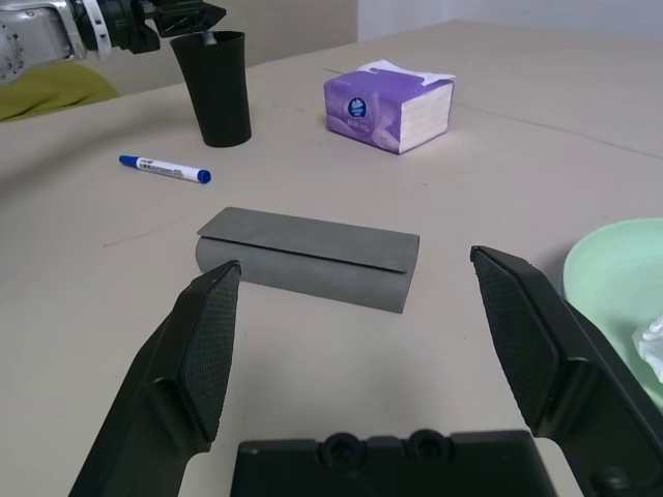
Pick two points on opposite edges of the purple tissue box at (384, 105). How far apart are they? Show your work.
Real span ≈ 15.0 cm
Opposite edges: (325, 93), (447, 119)
Span in pixels = √((447 − 325)² + (119 − 93)²) = 125 px
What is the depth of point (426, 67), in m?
0.732
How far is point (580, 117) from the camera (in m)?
0.514
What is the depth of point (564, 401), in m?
0.081
